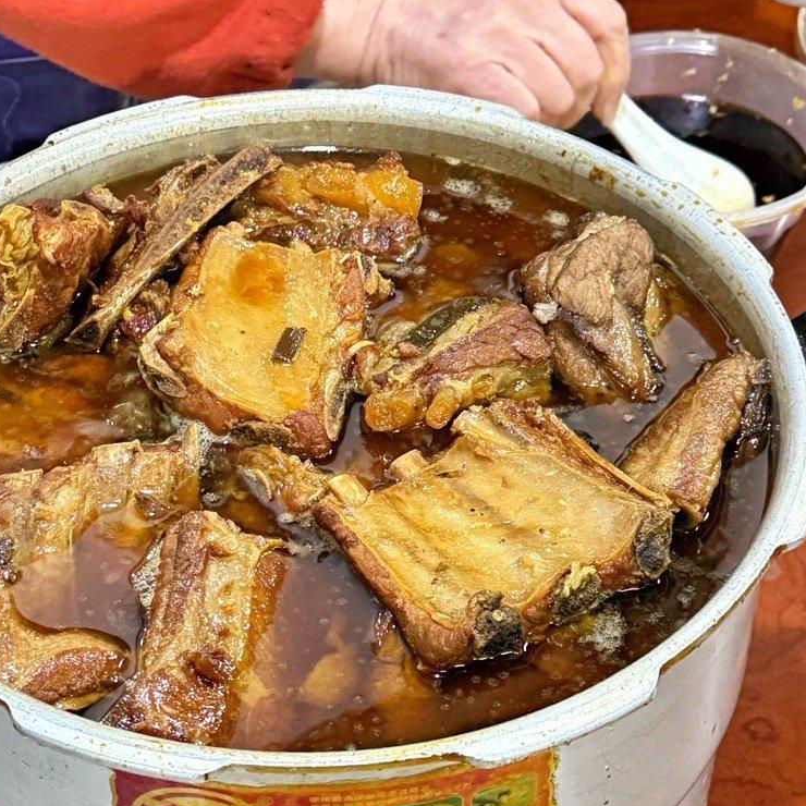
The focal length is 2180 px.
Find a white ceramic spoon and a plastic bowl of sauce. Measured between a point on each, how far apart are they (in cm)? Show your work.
White ceramic spoon: pixel (681, 161), depth: about 101.4 cm
Plastic bowl of sauce: pixel (744, 119), depth: about 106.8 cm
Offset across the image: about 4.9 cm
Depth offset = 106.8 - 101.4 = 5.4 cm
Distance = sqrt(offset across the image^2 + depth offset^2) = sqrt(4.9^2 + 5.4^2) = 7.3 cm
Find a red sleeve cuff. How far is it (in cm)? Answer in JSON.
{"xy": [260, 13], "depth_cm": 94.1}
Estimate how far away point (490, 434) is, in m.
0.75
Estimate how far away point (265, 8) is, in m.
0.94
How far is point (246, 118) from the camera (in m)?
0.87
